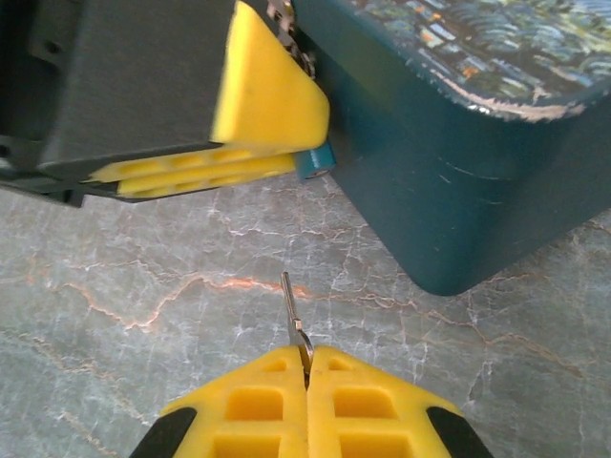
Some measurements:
Identify the one closer to the camera: the spot at 5,269 or the spot at 170,103.
Answer:
The spot at 170,103
Identify the one closer to the camera: the spot at 498,342 or the spot at 304,408.
Answer:
The spot at 304,408
Identify the one closer to the camera: the spot at 22,175 or the spot at 517,132.
Answer:
The spot at 517,132
